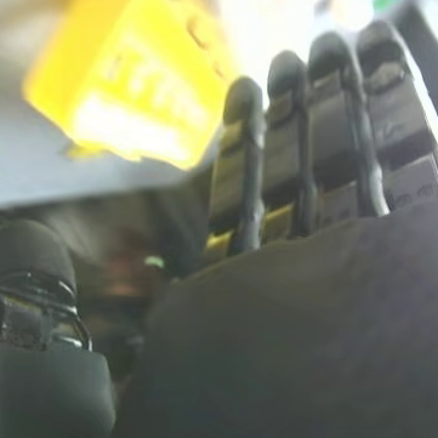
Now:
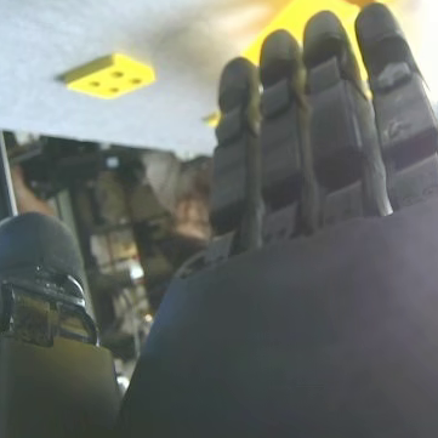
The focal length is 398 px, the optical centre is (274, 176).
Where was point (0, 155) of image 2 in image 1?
out of view
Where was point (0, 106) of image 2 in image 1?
out of view
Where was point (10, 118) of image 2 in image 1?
out of view
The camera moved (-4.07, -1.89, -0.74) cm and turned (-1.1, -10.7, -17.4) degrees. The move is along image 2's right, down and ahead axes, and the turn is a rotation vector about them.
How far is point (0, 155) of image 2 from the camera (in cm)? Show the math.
Same point in image 1: out of view, so can't triangulate
Depth by eye ≈ 50.3 cm
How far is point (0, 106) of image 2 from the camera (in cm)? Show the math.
Same point in image 1: out of view, so can't triangulate
Depth by eye ≈ 27.7 cm
